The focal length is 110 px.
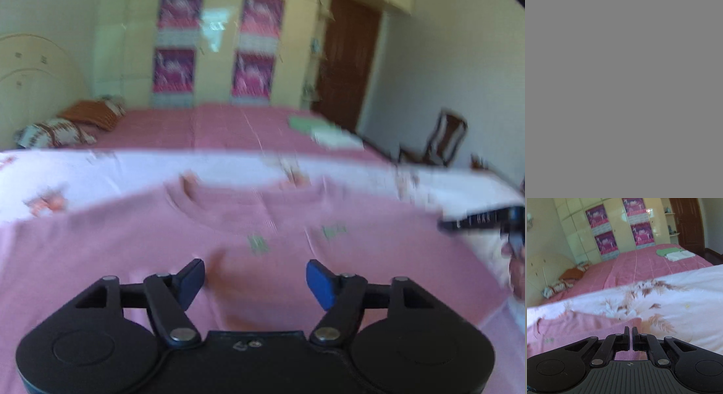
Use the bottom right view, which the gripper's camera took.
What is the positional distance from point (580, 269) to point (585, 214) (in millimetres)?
1196

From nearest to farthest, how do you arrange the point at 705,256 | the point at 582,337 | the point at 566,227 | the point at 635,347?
the point at 635,347 → the point at 582,337 → the point at 566,227 → the point at 705,256

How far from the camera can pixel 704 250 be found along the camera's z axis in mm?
2291

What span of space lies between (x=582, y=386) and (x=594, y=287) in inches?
43.00

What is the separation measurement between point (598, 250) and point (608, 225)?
0.56 meters

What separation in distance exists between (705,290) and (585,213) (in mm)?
2364

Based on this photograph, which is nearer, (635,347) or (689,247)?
(635,347)

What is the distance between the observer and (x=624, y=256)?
1.47 meters

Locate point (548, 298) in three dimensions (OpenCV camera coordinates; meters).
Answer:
(-0.898, 0.014, 1.103)

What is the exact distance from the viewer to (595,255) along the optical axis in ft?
7.16

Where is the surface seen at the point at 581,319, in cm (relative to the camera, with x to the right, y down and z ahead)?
(-10.0, 5.3, 24.2)

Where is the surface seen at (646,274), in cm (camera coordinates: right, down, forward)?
(16.8, -17.4, 87.3)

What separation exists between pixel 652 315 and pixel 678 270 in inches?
28.65

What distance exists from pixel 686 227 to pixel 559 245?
2805 mm

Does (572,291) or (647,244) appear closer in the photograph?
(572,291)

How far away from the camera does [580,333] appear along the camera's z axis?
20.2cm

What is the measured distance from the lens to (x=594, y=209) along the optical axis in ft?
5.31

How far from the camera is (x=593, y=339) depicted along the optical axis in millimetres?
85

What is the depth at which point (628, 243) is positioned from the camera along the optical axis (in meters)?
2.04

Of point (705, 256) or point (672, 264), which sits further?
point (705, 256)

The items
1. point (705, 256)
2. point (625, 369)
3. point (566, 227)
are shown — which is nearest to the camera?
point (625, 369)

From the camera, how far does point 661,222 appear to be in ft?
5.74

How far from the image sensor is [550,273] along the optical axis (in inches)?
54.88
